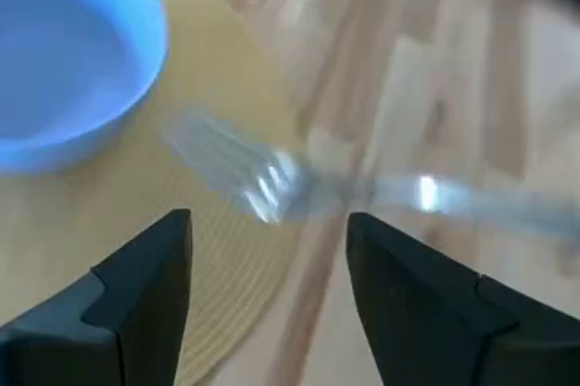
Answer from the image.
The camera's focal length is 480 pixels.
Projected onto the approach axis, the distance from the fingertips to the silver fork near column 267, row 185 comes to twenty centimetres.
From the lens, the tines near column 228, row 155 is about thirty-three centimetres away.
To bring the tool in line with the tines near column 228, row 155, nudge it left.
